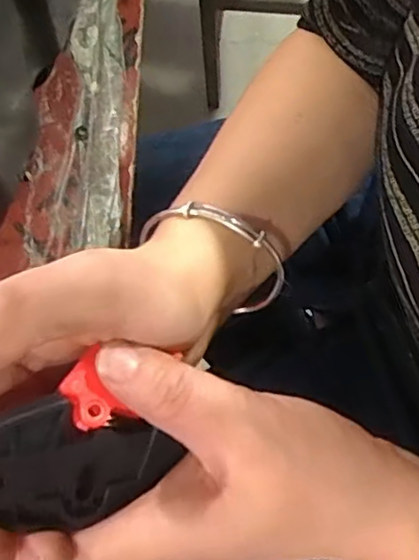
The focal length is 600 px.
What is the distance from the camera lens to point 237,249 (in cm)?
24.8

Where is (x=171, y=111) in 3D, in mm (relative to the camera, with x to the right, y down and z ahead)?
(-84, -365, 1283)

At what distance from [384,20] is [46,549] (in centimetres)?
25.4

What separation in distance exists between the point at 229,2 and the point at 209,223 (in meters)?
0.790

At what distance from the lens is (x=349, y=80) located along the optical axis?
1.011ft

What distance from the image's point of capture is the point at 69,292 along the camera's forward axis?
0.593ft

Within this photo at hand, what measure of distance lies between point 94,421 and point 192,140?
0.358 m

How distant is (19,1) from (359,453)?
309mm

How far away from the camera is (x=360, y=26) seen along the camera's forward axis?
283mm

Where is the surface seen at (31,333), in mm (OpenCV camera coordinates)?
(-51, 15, 173)

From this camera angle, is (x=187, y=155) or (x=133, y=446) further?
(x=187, y=155)

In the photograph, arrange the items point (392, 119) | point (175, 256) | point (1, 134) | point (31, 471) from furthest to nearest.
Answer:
1. point (1, 134)
2. point (392, 119)
3. point (175, 256)
4. point (31, 471)

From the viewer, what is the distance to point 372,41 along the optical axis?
0.936 ft

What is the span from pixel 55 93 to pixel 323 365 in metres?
0.281

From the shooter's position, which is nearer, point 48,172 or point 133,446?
point 133,446

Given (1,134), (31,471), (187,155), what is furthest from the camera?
(187,155)

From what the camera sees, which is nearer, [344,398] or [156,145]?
[344,398]

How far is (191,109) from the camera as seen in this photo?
1312mm

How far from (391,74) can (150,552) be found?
0.211 m

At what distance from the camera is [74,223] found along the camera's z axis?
14.67 inches

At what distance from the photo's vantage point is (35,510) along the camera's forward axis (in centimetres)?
20.0

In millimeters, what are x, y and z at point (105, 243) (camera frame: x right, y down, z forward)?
(-64, -23, 368)

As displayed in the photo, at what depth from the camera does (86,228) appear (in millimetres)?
369
